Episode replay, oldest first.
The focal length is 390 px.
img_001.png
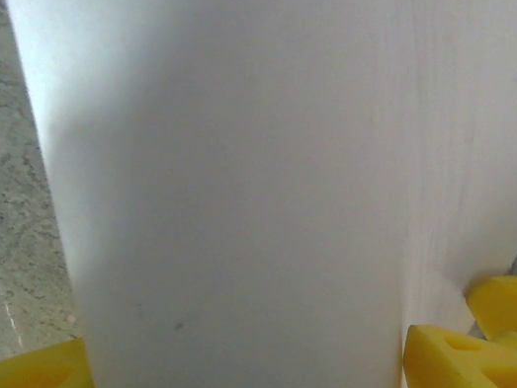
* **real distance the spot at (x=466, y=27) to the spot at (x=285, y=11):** 6.1 centimeters
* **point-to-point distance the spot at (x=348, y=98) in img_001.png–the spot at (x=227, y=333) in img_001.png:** 6.1 centimeters
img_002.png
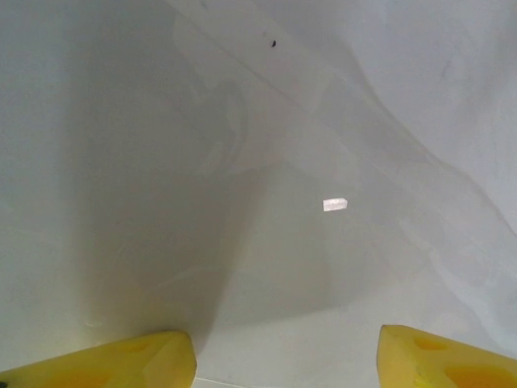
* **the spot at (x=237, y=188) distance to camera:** 8.0 centimeters
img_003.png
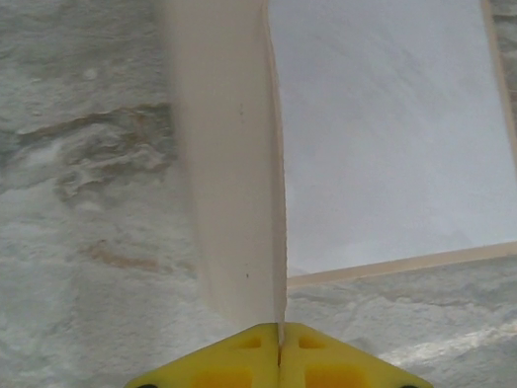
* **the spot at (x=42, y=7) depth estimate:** 35.5 centimeters
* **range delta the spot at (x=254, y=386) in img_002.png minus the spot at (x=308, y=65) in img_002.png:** 2.1 centimeters
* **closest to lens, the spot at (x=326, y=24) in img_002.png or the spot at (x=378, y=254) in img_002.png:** the spot at (x=326, y=24) in img_002.png
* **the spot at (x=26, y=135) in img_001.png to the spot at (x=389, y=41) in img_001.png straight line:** 8.6 centimeters
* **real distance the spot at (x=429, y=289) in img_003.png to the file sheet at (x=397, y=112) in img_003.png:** 13.5 centimeters
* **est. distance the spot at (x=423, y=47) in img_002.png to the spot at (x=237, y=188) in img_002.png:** 5.1 centimeters
